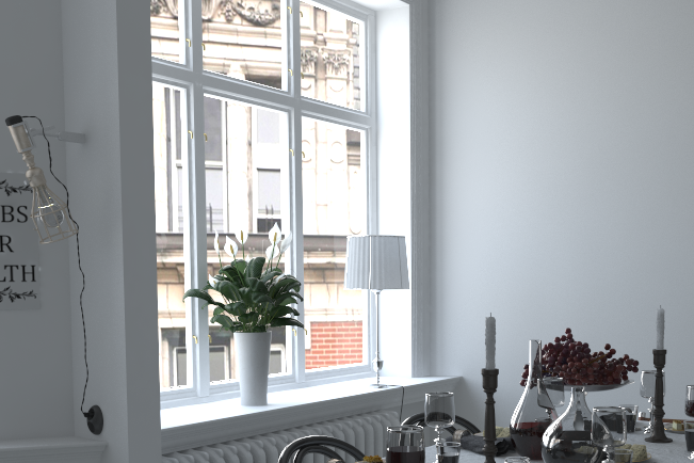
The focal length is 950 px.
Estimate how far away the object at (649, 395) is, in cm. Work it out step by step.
Opposite edges: (654, 370), (644, 434)
Physical size ≈ 22.2 cm
Size in pixels = sqrt((654 - 644)^2 + (434 - 370)^2) = 65 px
Distance = focal length * physical size / size in pixels = 950 * 22.2 / 65 = 324.5 cm
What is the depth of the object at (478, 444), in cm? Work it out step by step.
Opposite edges: (443, 440), (514, 446)
Physical size ≈ 21.9 cm
Size in pixels = sqrt((514 - 443)^2 + (446 - 440)^2) = 71 px
Distance = focal length * physical size / size in pixels = 950 * 21.9 / 71 = 293.0 cm
